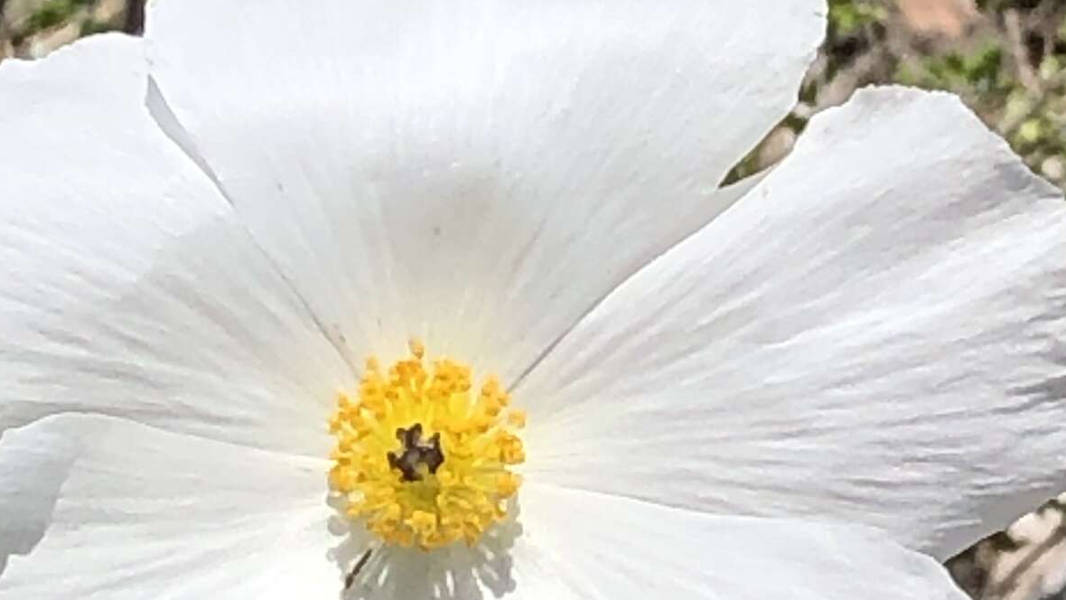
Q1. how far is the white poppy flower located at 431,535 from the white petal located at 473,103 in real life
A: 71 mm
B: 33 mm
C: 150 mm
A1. B

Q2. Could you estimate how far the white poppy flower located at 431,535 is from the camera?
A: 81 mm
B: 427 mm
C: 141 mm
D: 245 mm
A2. D

